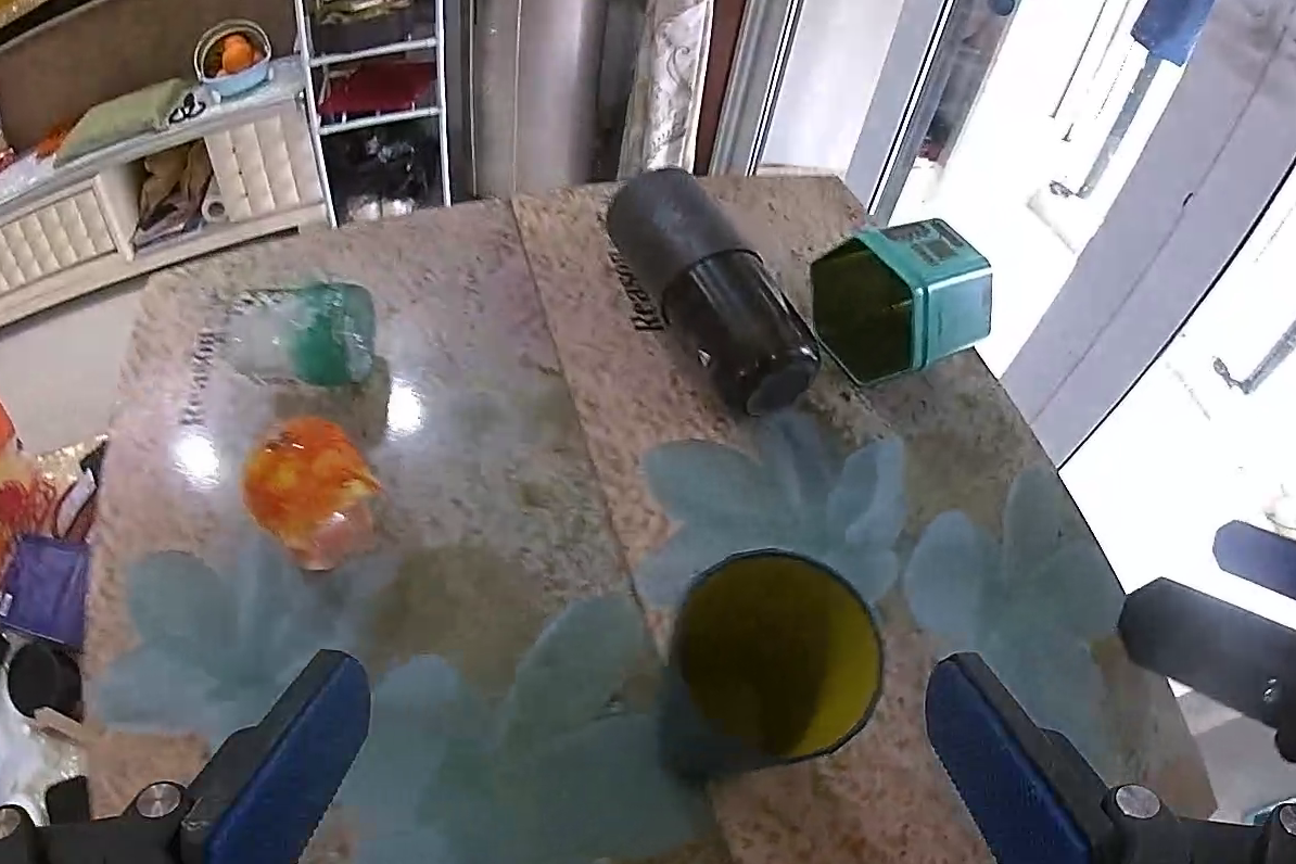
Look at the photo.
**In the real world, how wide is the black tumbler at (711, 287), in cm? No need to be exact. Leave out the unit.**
8

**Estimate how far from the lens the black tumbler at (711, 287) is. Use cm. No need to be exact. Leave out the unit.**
41

